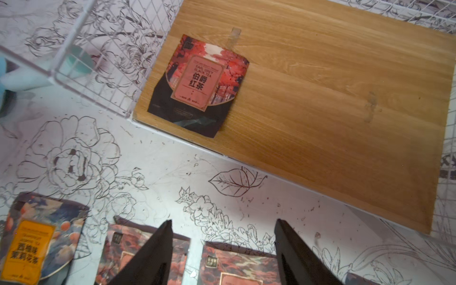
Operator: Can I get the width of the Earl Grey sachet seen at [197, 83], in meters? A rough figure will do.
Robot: I'd say 0.08 m.
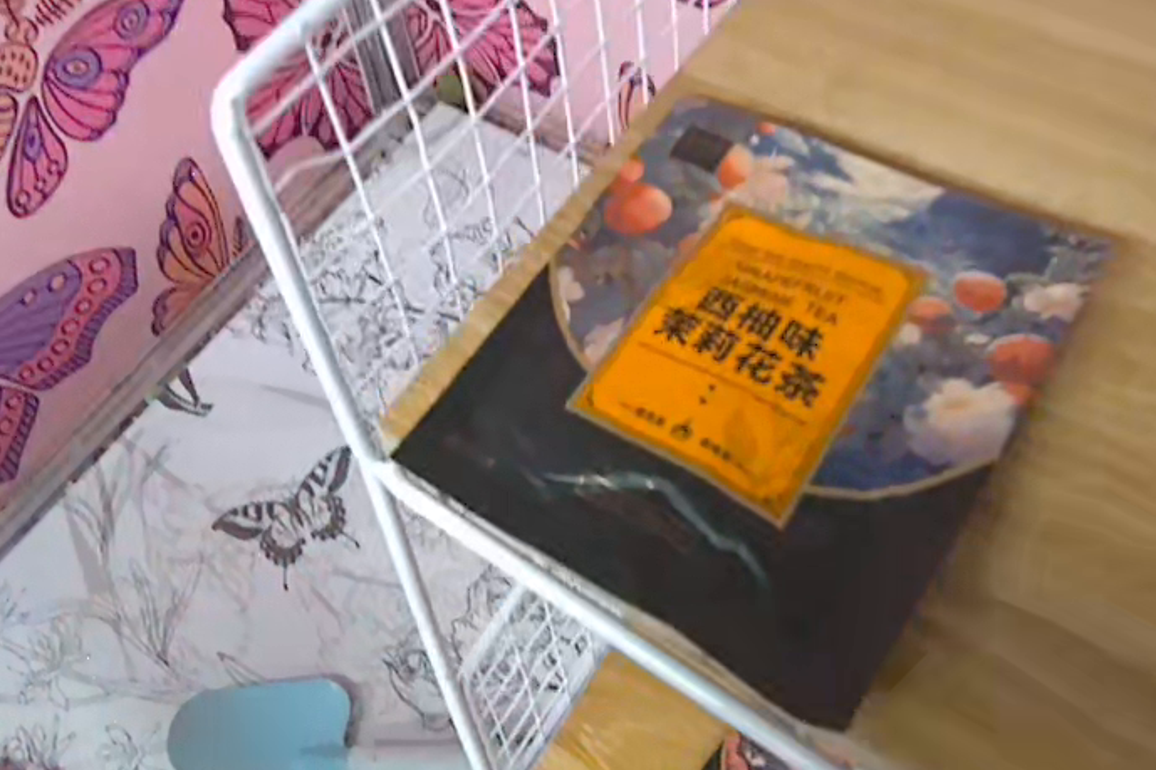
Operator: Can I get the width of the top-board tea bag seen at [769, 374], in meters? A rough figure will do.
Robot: I'd say 0.08 m.
